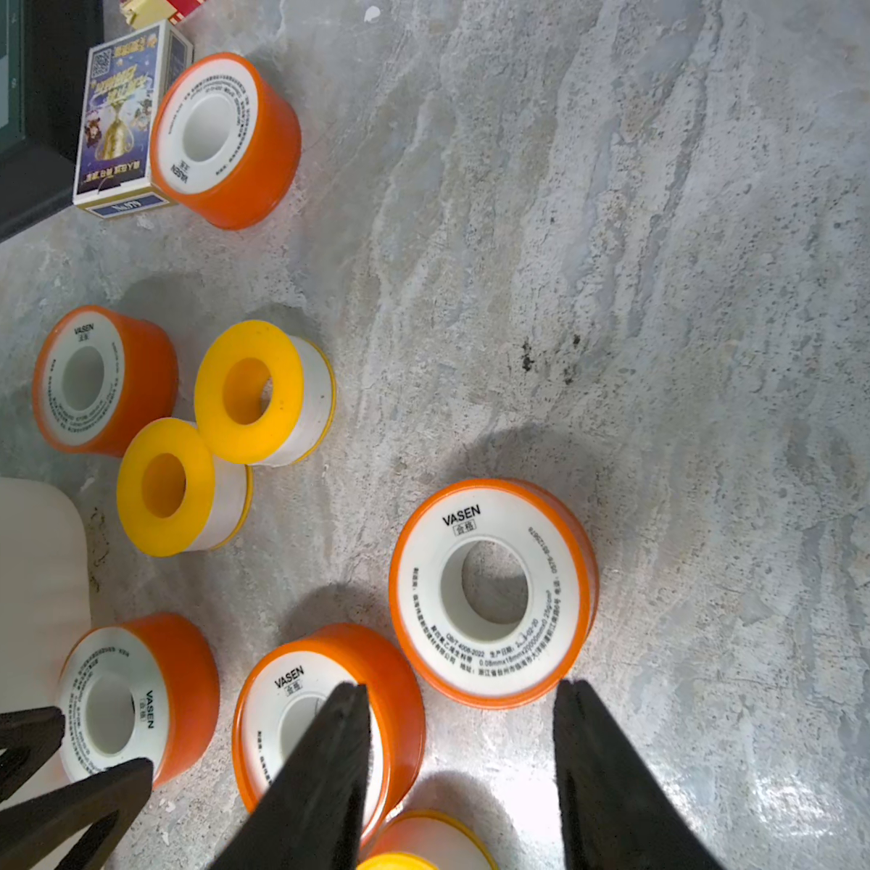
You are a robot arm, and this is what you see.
1. I'm trying to figure out where the round orange spool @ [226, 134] is compared to the tips of the gripper fingers. Can you give me x, y, z in millimeters? The axes follow the camera: x forward, y left, z up.
(136, 107, 181)
2. Give the yellow roll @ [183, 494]'s location relative to the fingertip point as (x, y, z) in millimeters; axes follow the camera with x forward, y left, z up.
(133, 126, 23)
3. I'm trying to figure out where the sealing tape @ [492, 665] is compared to the tips of the gripper fingers. Can you give me x, y, z in millimeters? The axes follow the camera: x forward, y left, z up.
(61, -13, -20)
